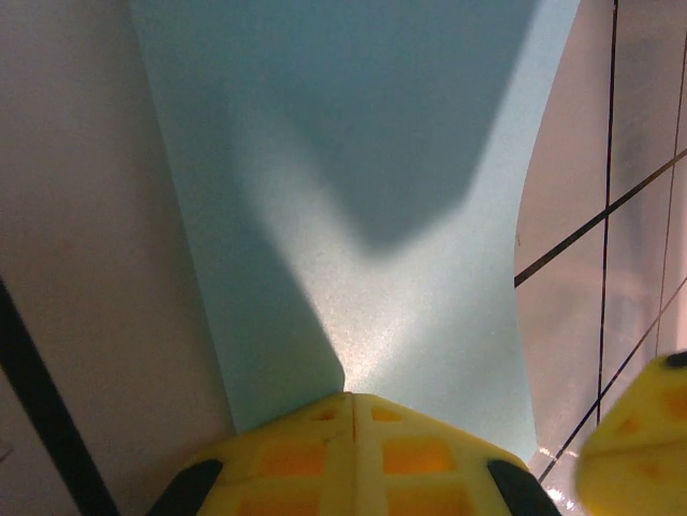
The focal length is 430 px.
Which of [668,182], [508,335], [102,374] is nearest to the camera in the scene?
[102,374]

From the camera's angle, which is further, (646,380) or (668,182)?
(668,182)

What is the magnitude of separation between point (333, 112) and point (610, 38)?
13.8 centimetres

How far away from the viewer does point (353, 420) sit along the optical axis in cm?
7.7

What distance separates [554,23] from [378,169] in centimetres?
8.6

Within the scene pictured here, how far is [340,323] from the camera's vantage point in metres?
0.090

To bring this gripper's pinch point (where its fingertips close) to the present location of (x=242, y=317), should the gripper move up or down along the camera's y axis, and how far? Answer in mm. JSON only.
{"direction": "up", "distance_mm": 24}

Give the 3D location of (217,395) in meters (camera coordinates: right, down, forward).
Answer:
(-0.022, 0.023, 0.074)

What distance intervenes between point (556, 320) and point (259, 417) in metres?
0.131

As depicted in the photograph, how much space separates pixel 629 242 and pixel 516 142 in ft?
0.417

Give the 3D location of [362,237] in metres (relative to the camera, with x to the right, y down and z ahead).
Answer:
(0.004, -0.005, 0.090)

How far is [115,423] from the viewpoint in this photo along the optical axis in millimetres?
63

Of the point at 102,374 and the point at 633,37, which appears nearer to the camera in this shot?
the point at 102,374

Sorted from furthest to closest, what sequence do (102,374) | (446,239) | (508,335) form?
(508,335), (446,239), (102,374)

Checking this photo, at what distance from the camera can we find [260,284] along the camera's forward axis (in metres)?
0.076

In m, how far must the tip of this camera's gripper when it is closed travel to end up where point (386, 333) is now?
0.021

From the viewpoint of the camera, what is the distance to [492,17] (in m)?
0.108

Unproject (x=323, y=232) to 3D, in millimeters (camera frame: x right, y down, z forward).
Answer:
(-4, -5, 83)

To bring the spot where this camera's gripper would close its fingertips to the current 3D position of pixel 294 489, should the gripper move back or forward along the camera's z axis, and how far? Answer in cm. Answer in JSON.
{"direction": "back", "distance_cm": 3.5}

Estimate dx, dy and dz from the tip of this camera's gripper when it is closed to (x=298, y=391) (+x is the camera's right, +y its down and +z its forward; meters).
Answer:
(-0.010, -0.008, -0.008)

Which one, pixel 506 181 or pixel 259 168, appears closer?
pixel 259 168

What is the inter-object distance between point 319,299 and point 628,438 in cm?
8.3

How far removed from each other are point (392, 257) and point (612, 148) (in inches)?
5.30

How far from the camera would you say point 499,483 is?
58mm

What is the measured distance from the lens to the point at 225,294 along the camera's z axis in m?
0.072

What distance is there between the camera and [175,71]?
0.200ft

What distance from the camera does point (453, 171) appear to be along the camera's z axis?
0.107 metres
